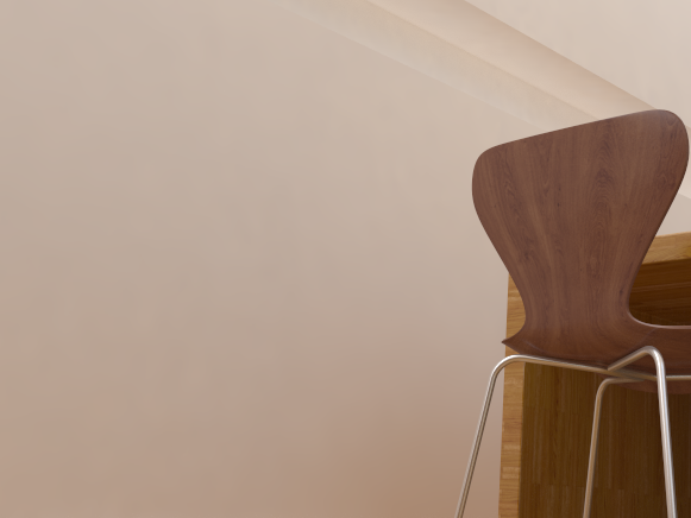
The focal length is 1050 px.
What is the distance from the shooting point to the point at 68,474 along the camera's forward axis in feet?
6.45

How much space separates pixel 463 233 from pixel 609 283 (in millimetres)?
1302

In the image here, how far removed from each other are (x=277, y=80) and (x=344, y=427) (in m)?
0.80

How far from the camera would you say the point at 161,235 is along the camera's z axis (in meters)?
2.16

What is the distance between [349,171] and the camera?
99.4 inches

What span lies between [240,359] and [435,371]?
61 centimetres

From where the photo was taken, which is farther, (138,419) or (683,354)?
(138,419)

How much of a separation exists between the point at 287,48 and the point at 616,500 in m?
1.24

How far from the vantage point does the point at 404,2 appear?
2.94 meters

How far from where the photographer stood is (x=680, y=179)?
1.42m

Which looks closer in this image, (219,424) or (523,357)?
(523,357)

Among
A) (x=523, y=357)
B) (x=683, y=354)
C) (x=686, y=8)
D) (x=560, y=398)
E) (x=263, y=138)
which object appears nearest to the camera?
(x=683, y=354)

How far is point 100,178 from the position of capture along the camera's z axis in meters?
2.08

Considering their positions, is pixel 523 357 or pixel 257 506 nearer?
pixel 523 357

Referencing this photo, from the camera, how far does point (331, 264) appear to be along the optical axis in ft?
8.05

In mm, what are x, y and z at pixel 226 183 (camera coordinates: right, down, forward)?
(-250, -159, 2280)

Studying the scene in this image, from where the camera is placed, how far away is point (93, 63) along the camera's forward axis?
2102 mm

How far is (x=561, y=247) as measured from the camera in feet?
5.06

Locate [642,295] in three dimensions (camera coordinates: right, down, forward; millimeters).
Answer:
(599, 72, 2084)

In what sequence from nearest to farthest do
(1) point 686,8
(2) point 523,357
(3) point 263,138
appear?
(2) point 523,357 < (3) point 263,138 < (1) point 686,8

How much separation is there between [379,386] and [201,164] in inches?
26.9

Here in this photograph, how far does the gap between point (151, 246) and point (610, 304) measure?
3.32 feet

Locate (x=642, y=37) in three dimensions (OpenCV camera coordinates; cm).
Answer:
(100, -75, 351)
